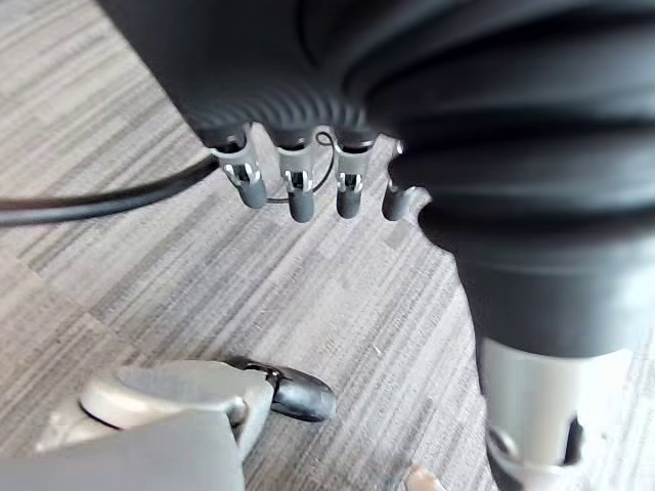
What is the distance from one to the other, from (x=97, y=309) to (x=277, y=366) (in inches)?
11.28

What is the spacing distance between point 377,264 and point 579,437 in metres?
0.509

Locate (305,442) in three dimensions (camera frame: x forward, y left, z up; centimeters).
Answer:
(47.8, 4.6, -29.0)

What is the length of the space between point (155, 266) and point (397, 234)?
0.434m

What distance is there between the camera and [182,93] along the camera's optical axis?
0.063m

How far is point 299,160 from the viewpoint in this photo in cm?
13.8

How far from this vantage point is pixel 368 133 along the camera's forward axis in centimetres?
8.8

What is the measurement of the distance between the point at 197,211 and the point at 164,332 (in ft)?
0.691

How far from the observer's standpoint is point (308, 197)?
7.21 inches

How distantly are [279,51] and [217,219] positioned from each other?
538 mm

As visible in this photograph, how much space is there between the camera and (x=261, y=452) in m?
0.463

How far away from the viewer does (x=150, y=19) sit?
0.176ft

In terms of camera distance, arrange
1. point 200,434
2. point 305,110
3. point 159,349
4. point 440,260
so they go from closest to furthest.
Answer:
1. point 305,110
2. point 200,434
3. point 159,349
4. point 440,260

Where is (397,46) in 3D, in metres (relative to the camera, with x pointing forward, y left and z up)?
(0.041, -0.008, 0.028)

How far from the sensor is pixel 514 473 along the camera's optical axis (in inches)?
3.64

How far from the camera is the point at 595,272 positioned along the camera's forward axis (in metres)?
0.039

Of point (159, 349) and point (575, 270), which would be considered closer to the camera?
point (575, 270)

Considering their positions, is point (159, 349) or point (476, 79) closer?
point (476, 79)

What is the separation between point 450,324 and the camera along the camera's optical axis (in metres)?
0.572

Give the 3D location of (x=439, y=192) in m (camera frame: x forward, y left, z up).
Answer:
(0.050, -0.017, 0.010)

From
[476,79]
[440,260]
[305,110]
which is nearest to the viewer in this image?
[476,79]

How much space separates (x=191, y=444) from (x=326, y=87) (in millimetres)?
201

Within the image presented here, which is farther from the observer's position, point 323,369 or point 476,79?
point 323,369
